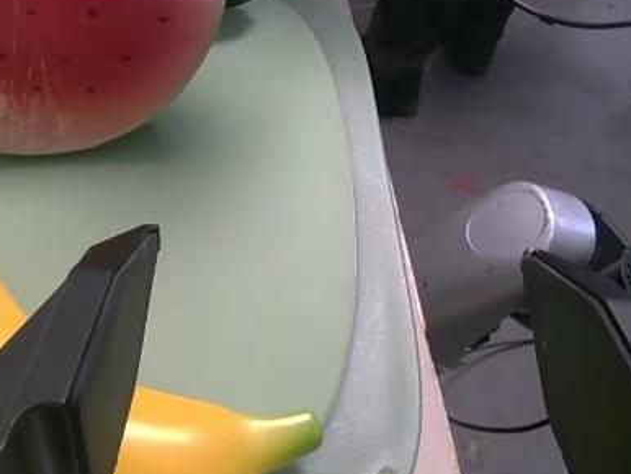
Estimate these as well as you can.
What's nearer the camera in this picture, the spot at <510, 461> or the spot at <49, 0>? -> the spot at <49, 0>
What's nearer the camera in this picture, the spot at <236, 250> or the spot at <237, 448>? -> the spot at <237, 448>
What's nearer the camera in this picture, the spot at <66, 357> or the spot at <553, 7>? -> the spot at <66, 357>
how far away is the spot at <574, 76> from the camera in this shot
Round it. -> around 1.71 meters
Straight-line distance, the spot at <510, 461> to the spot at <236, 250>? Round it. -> around 0.89 meters
